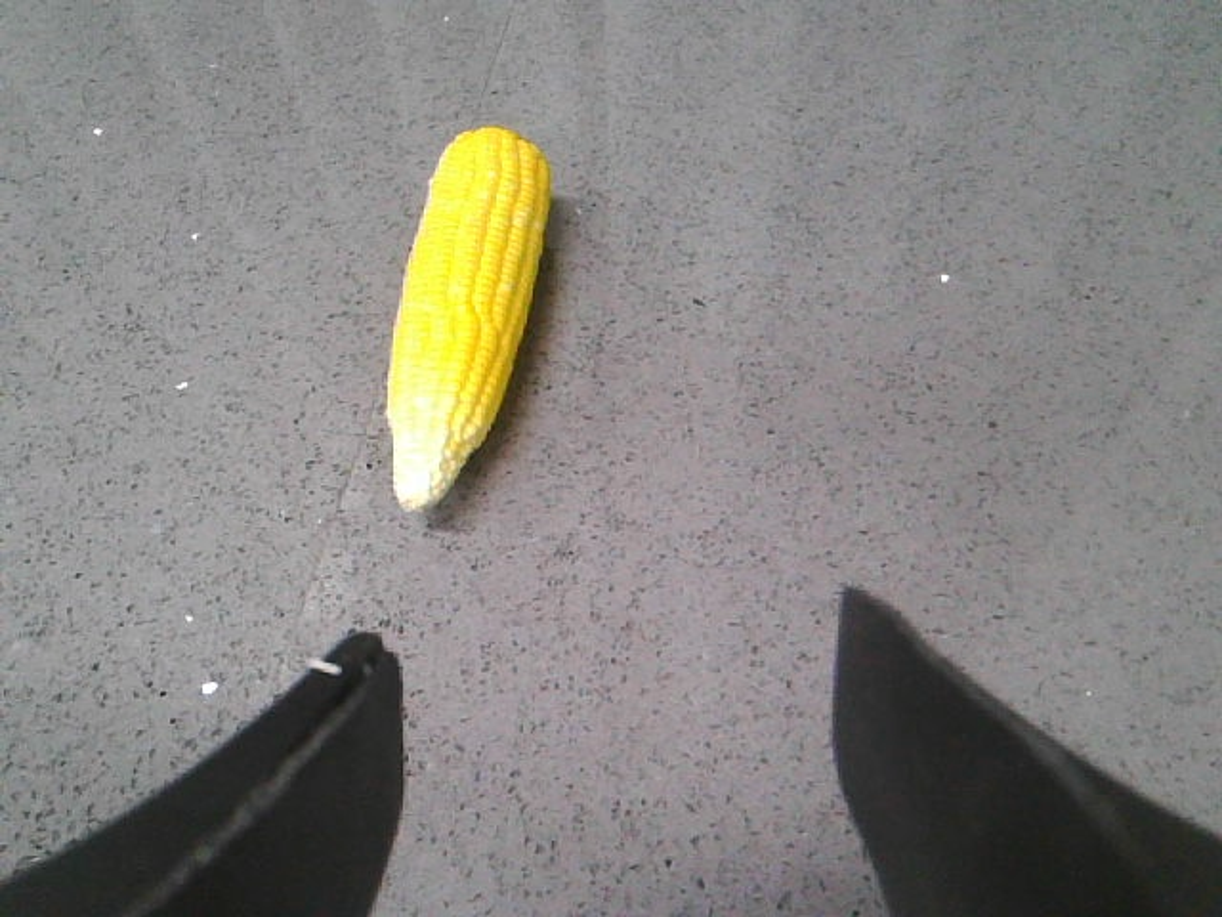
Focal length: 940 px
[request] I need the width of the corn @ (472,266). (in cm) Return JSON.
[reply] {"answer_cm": 4.6}
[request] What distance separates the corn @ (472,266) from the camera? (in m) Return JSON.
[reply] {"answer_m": 0.352}
